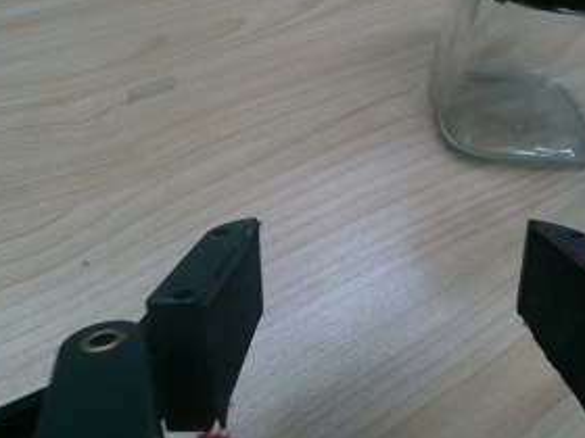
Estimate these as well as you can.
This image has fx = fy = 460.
Any idea how far pixel [11, 222] is from pixel [199, 318]? (in meters) Roughly is fine.

0.13 m

Between pixel [161, 124] and pixel [199, 318], what's closest to the camera?

pixel [199, 318]

Find the real distance, not the image one, between pixel [274, 174] and pixel [61, 71]. (in meters) Roughly is fine.

0.12 m

Where along the depth axis is pixel [274, 174], counting from the camera? (in meters) Roughly is fine.

0.18 m

